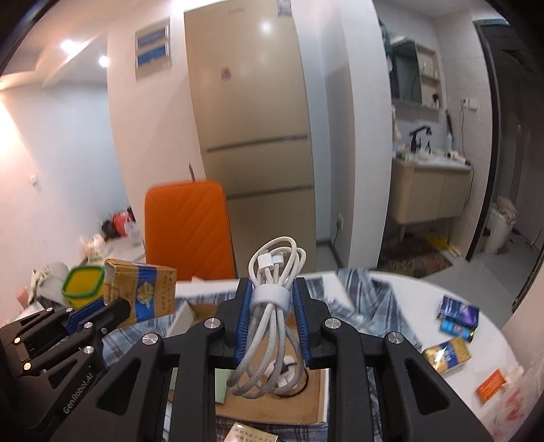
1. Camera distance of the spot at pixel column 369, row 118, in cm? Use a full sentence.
Measured from the camera, the spot at pixel column 369, row 118 is 88.1 cm away.
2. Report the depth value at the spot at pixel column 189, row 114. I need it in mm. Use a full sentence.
Looking through the camera, the spot at pixel column 189, row 114 is about 1206 mm away.
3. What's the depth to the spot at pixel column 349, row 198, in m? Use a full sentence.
The estimated depth of the spot at pixel column 349, row 198 from the camera is 1.179 m.
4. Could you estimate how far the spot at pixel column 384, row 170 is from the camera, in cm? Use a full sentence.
The spot at pixel column 384, row 170 lies at roughly 101.0 cm from the camera.
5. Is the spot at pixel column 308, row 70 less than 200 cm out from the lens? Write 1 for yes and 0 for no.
1
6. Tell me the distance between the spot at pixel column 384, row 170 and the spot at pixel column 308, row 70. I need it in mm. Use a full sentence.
The spot at pixel column 308, row 70 lies at a distance from the spot at pixel column 384, row 170 of about 859 mm.
